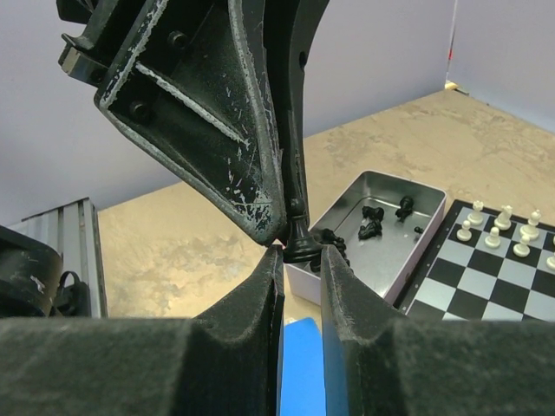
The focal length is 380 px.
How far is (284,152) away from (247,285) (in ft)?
0.21

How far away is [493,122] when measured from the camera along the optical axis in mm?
631

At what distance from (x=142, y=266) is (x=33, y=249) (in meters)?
0.17

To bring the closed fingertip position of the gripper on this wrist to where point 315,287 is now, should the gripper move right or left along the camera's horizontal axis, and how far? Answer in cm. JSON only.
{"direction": "right", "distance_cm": 2.9}

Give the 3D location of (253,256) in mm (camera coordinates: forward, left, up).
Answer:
(477, 29, -61)

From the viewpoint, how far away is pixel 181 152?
144 mm

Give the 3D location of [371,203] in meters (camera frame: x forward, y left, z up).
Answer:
(0.512, -0.130, 0.006)

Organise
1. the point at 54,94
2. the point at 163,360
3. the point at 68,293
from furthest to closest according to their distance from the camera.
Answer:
the point at 54,94, the point at 68,293, the point at 163,360

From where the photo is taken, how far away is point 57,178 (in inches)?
23.28

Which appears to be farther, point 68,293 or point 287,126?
point 68,293

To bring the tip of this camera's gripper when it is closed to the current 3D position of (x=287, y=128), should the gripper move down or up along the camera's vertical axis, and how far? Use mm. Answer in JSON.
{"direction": "up", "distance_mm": 49}

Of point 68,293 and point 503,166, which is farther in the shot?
point 503,166

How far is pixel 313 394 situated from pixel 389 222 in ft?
0.80

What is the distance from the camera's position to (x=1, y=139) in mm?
534

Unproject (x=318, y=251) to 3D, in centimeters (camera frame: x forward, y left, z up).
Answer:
(13.8, -1.5, -1.6)

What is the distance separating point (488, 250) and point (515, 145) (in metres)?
0.27

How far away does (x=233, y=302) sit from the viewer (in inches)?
3.54

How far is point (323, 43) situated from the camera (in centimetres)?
63.1

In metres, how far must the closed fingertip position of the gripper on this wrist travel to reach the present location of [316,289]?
0.24

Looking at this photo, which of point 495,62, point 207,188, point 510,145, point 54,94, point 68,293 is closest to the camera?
point 207,188

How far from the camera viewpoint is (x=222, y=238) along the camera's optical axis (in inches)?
20.08

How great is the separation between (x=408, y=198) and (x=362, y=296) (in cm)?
41.9

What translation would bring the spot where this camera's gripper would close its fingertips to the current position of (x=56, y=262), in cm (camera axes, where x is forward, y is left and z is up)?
(20.7, 21.0, -3.2)

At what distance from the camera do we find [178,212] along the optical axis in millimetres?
572

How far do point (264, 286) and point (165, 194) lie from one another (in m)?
0.55

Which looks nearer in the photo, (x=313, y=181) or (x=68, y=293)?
(x=68, y=293)

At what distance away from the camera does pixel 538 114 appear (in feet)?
2.01
